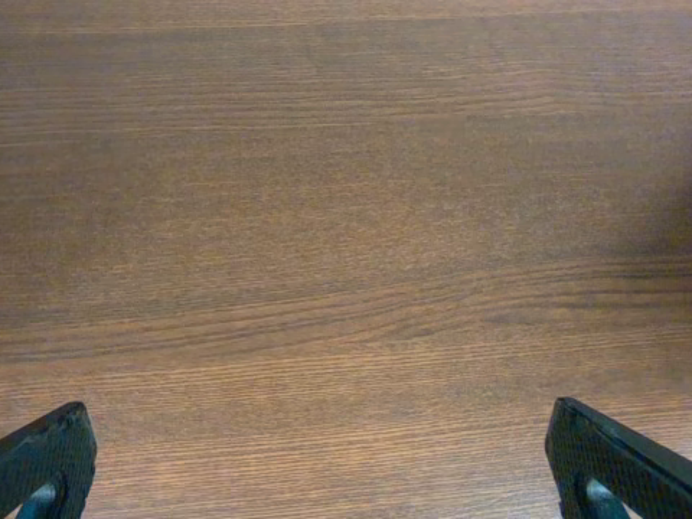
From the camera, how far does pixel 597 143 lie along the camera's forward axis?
1.263 ft

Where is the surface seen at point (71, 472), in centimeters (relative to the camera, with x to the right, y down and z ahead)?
(-5.1, 4.0, 8.4)

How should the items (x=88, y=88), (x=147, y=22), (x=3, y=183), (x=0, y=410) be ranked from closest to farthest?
(x=0, y=410) < (x=3, y=183) < (x=88, y=88) < (x=147, y=22)

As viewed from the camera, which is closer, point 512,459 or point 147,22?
point 512,459

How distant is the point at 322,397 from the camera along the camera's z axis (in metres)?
0.30

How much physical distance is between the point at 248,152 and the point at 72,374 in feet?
0.64

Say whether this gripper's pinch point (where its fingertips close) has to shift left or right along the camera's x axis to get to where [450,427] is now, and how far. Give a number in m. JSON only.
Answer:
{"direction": "right", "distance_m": 0.071}

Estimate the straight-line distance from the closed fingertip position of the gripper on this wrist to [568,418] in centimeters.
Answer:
4.8

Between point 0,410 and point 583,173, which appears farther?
point 583,173

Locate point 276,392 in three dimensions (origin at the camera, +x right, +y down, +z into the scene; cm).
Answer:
(-4.5, 8.5, 29.7)

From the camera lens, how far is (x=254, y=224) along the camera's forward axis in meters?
0.34

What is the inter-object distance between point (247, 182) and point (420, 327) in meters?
0.16

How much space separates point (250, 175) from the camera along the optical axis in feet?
1.15

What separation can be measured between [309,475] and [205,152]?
240 mm

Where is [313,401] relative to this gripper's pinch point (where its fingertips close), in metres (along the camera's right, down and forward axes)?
(-0.016, 0.056, 0.202)

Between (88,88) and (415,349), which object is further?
(88,88)

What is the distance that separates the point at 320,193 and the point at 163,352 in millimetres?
156

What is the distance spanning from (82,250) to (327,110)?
0.693 feet

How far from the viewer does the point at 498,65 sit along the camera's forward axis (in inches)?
15.92

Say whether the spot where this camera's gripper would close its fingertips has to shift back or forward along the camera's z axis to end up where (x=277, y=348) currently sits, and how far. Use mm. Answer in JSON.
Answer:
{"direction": "forward", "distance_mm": 212}

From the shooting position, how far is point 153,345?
30.0 centimetres

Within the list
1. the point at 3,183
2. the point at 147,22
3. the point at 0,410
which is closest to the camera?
the point at 0,410

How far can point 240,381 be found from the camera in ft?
0.97

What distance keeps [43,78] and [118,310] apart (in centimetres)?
21.0

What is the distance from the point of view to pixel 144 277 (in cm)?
31.5

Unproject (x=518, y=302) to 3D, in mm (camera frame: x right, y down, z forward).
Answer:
(120, 30, 332)

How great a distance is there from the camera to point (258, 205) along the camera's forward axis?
341 mm
